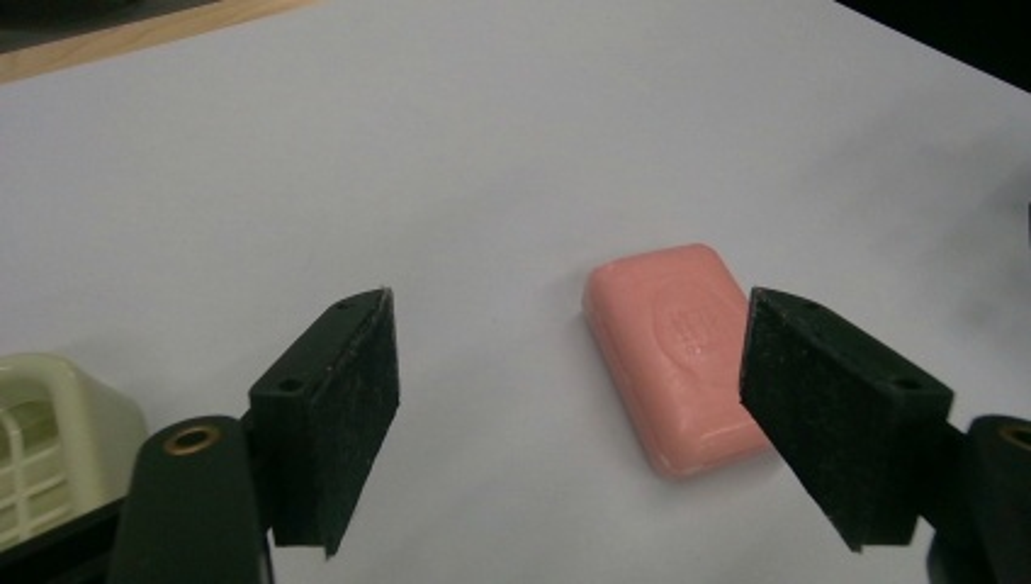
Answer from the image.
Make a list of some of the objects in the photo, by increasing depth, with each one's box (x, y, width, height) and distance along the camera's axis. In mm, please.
1. pale green plastic basket: [0, 353, 146, 197], 140 mm
2. pink soap bar: [584, 243, 184, 234], 176 mm

